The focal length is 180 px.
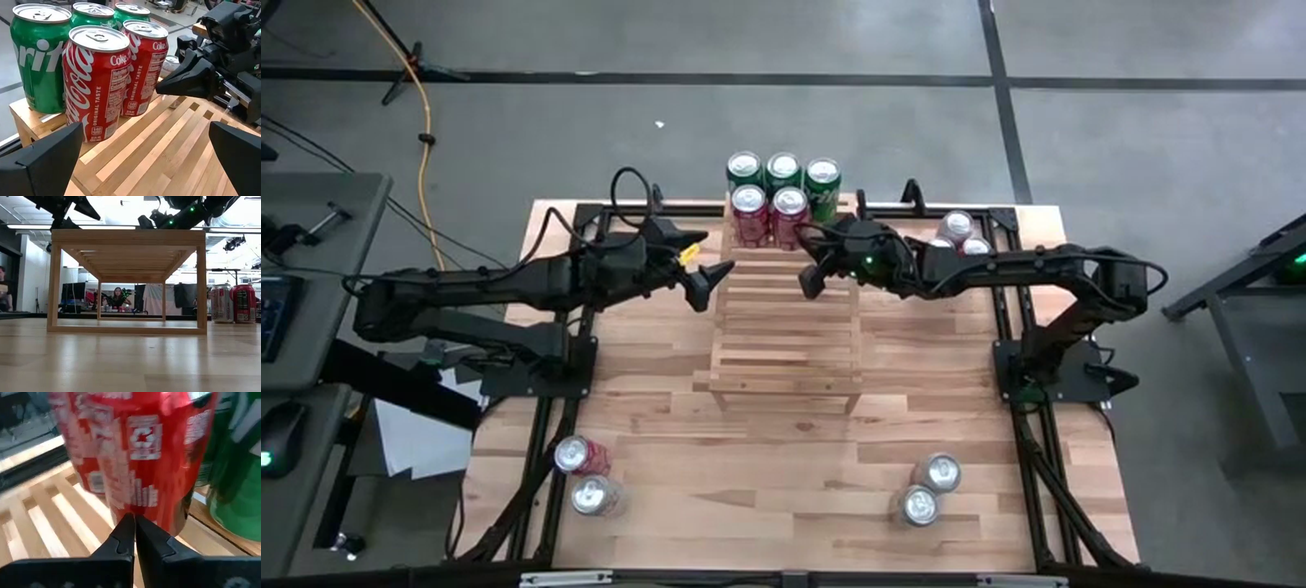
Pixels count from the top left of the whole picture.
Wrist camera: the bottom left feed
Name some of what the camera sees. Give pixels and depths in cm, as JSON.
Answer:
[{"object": "red can", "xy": [129, 451], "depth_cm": 7.9}]

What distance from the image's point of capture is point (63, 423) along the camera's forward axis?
13.1 cm

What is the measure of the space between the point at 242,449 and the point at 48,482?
19.8 cm

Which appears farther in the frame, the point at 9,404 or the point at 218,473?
the point at 9,404

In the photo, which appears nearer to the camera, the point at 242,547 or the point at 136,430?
the point at 136,430

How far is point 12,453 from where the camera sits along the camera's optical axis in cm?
224.0

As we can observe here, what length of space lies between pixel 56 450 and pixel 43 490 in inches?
16.48

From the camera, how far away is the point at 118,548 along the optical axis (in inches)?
2.49

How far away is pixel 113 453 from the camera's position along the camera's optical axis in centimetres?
8.4

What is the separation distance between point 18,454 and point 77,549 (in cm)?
58.3

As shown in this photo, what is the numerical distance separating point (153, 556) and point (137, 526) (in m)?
0.021

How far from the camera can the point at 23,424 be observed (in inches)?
115.19

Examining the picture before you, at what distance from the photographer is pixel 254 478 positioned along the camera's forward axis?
0.103 m

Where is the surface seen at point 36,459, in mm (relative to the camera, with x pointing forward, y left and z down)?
(535, 297, -95)

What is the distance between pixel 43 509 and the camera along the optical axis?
181 mm

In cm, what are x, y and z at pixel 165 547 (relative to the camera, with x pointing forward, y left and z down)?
(6.5, -1.3, 2.1)

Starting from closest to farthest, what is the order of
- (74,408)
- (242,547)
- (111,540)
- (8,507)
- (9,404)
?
(111,540)
(74,408)
(242,547)
(8,507)
(9,404)

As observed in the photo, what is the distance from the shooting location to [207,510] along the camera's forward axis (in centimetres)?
15.8
